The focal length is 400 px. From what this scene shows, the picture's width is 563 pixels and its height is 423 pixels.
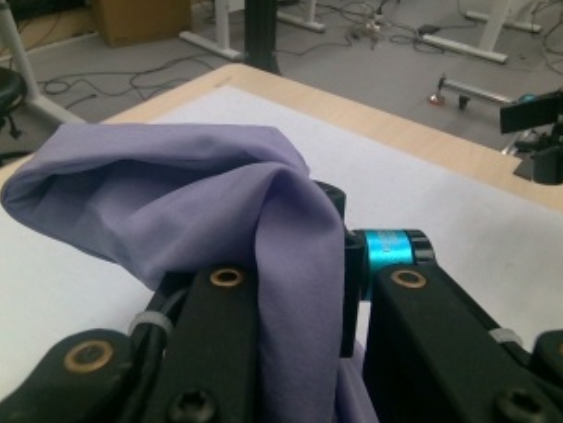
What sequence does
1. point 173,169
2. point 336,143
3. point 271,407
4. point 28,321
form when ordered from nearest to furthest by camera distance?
point 271,407 < point 173,169 < point 28,321 < point 336,143

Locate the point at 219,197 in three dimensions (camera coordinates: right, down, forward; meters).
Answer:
(-0.013, -0.003, 0.082)

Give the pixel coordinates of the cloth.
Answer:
(173,186)

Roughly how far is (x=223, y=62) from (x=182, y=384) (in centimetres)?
232.3

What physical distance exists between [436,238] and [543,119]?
0.121 meters

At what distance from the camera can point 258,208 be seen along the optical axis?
3.20 inches

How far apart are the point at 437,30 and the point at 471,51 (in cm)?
36.8

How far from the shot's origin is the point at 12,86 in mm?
956

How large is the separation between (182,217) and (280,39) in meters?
2.607

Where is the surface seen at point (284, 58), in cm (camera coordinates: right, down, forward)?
(1.2, -86.0, 226.5)

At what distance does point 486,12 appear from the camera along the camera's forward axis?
2.921m

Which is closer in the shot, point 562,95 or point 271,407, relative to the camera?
point 271,407

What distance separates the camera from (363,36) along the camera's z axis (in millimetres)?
2577

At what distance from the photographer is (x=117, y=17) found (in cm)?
221.1

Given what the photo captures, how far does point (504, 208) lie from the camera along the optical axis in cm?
39.5

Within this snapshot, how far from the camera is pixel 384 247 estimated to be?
3.49 inches

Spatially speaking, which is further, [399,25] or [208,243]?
[399,25]

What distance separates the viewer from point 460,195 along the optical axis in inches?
16.03
